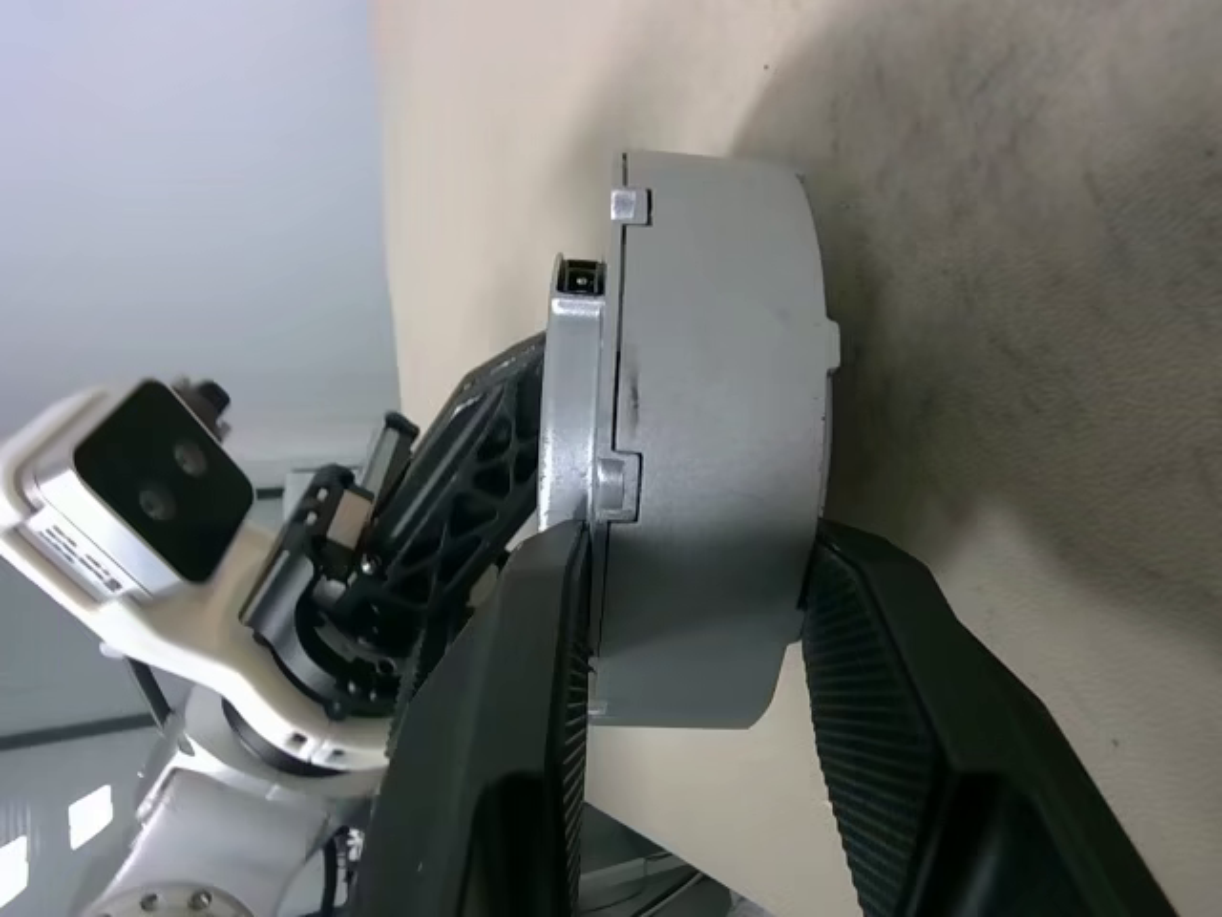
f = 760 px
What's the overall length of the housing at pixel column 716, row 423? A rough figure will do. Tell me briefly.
Around 3 inches, longest side.
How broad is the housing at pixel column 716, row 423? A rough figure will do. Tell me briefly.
Looks like 1 inch.
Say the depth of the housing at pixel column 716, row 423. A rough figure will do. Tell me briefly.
Close to 3 inches.
